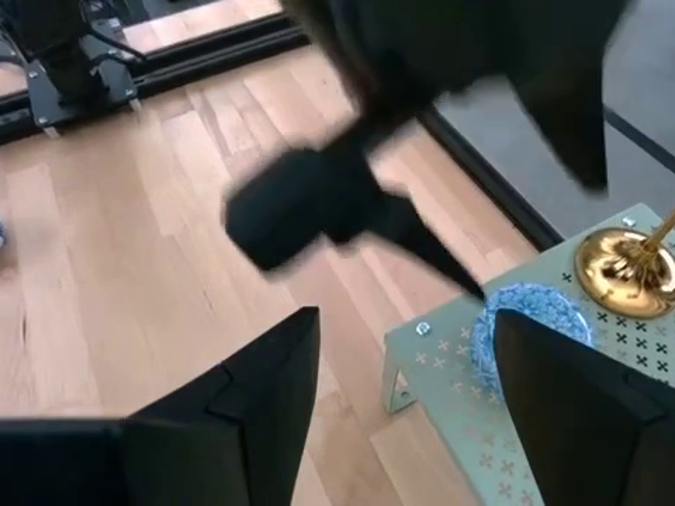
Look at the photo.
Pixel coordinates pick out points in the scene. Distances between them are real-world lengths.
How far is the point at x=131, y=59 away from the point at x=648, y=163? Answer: ~170.9cm.
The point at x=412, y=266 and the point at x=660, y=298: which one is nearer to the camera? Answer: The point at x=660, y=298.
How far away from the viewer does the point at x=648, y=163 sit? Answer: ~158.6cm.
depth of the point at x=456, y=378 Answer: ~25.7cm.
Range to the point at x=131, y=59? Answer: ~65.0cm.
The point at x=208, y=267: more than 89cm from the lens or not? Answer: No.
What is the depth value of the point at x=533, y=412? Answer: ~8.4cm.
